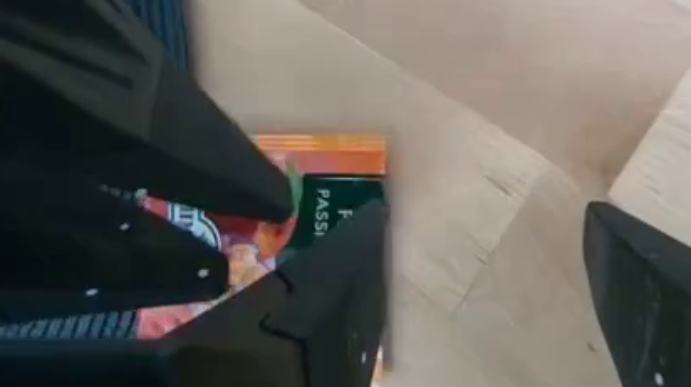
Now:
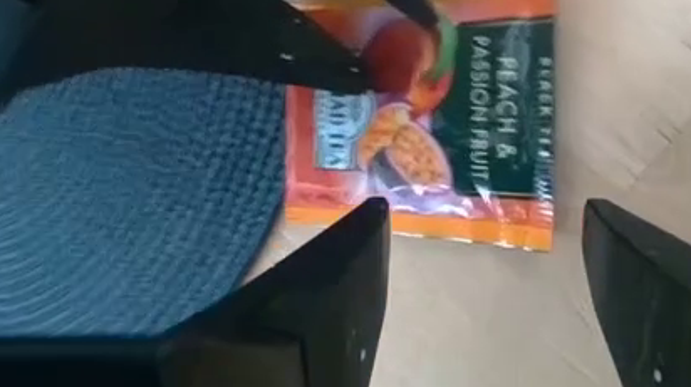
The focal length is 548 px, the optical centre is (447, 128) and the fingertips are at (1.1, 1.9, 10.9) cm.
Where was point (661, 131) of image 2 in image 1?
[477, 255]
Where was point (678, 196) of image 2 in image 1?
[497, 312]
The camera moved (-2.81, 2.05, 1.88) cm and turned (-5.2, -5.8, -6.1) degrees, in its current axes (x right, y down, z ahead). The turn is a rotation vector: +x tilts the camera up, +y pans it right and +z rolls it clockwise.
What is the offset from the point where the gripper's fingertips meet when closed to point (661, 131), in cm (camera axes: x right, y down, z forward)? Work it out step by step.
Same point in image 1: (477, 255)
Lens distortion: small
Corrected for the turn = (477, 255) rotated by (5.2, 5.8, 6.1) degrees = (521, 210)
Shift in x = 521 - 661 = -140 px
Pixels from centre = 521 - 447 = 74 px
Depth = (focal length * move right - pixels from centre * move ahead) / shift = (548 * (-2.81) - 74 * 1.88) / (-140) = (-1539.88 - 139.12) / (-140) = -1679 / (-140) = 12.0 cm
Right of the camera = (x - centre x) * depth / focal length = (661 - 447) * 12.0 / 548 = 4.7 cm
Down from the camera = (y - centre y) * depth / focal length = (131 - 128) * 12.0 / 548 = 0.1 cm
Offset = (right, down, depth) - fingertips = (4.7, 0.1, 12.0) - (1.1, 1.9, 10.9) = (3.6, -1.8, 1.1) cm
Would the fingertips close on that exact spot? no
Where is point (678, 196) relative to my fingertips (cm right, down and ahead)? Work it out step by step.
Same point in image 1: (497, 312)
Lens distortion: small
Corrected for the turn = (497, 312) rotated by (5.2, 5.8, 6.1) degrees = (534, 267)
Shift in x = 534 - 678 = -144 px
Pixels from centre = 534 - 447 = 87 px
Depth = (focal length * move right - pixels from centre * move ahead) / shift = (548 * (-2.81) - 87 * 1.88) / (-144) = (-1539.88 - 163.56) / (-144) = -1703.44 / (-144) = 11.8 cm
Right of the camera = (x - centre x) * depth / focal length = (678 - 447) * 11.8 / 548 = 5.0 cm
Down from the camera = (y - centre y) * depth / focal length = (196 - 128) * 11.8 / 548 = 1.5 cm
Offset = (right, down, depth) - fingertips = (5.0, 1.5, 11.8) - (1.1, 1.9, 10.9) = (3.9, -0.4, 0.9) cm
Would the fingertips close on that exact spot? maybe
